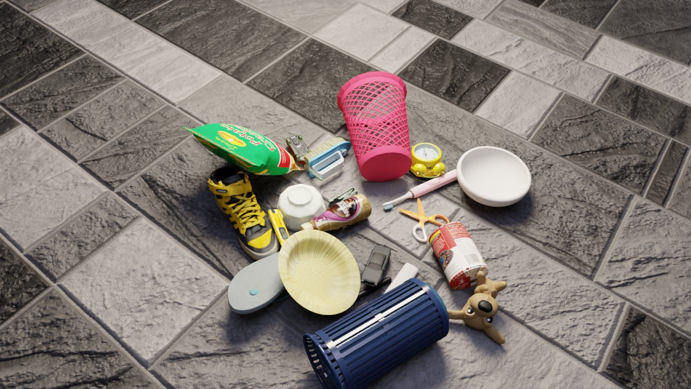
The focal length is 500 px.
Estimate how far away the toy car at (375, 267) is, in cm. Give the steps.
Endpoints: (385, 246), (368, 285)
Real size ≈ 9.1 cm
Size in pixels = sqrt((385 - 368)^2 + (285 - 246)^2) = 43 px
Distance from the camera = focal length * real size / size in pixels = 500 * 9.1 / 43 = 105.8 cm
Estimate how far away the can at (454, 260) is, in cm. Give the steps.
Endpoints: (442, 224), (473, 285)
Real size ≈ 14.4 cm
Size in pixels = sqrt((473 - 442)^2 + (285 - 224)^2) = 68 px
Distance from the camera = focal length * real size / size in pixels = 500 * 14.4 / 68 = 105.9 cm
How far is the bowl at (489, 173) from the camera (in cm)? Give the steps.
Endpoints: (457, 176), (531, 176)
Real size ≈ 18.0 cm
Size in pixels = 531 - 457 = 74 px
Distance from the camera = focal length * real size / size in pixels = 500 * 18.0 / 74 = 121.6 cm
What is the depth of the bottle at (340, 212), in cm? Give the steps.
Endpoints: (301, 229), (369, 200)
Real size ≈ 16.7 cm
Size in pixels = sqrt((369 - 301)^2 + (229 - 200)^2) = 74 px
Distance from the camera = focal length * real size / size in pixels = 500 * 16.7 / 74 = 112.8 cm
